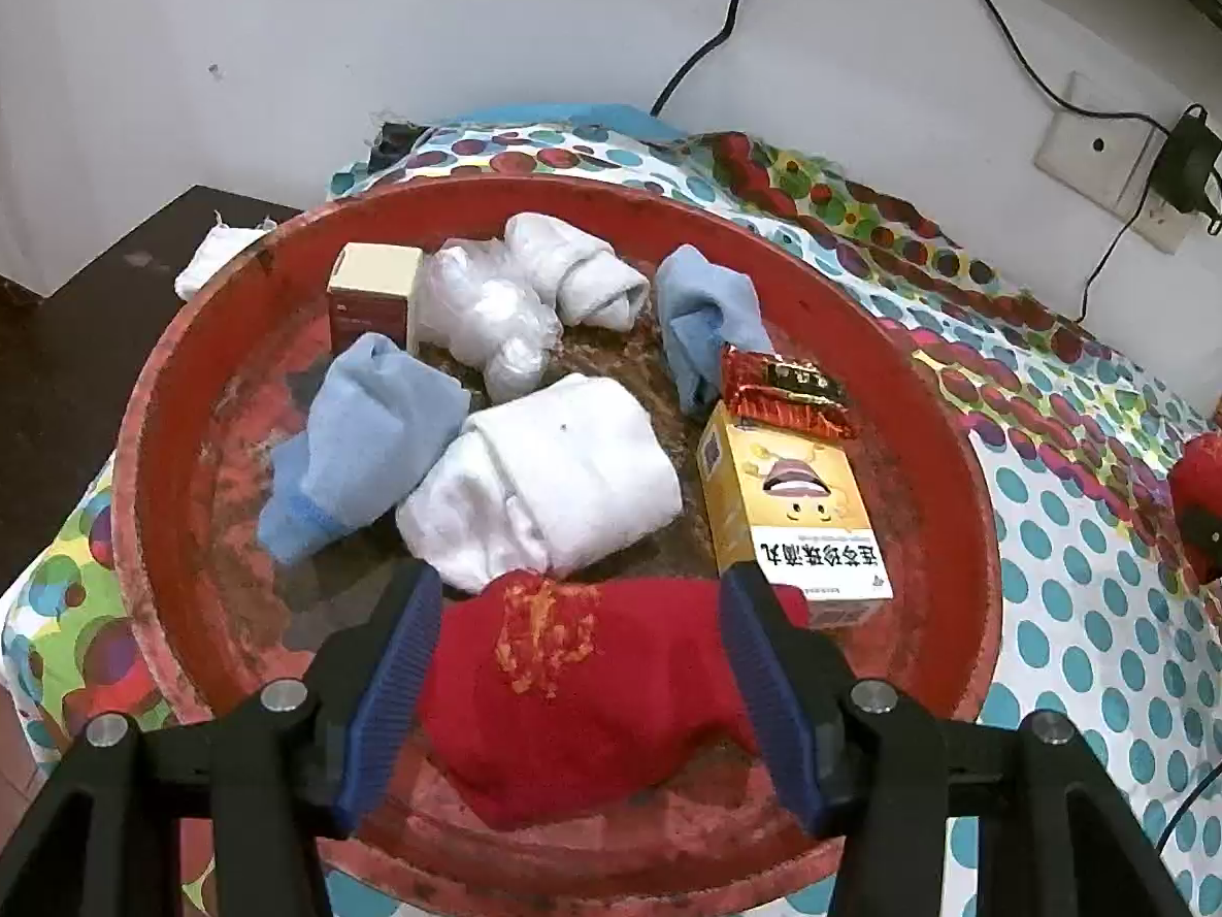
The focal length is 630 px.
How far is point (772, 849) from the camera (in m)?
0.13
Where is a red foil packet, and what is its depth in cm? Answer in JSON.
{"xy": [792, 394], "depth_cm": 21.9}
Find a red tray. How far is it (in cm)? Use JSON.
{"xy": [705, 846], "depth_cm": 14.7}
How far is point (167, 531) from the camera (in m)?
0.17
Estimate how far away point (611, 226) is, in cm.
33.3
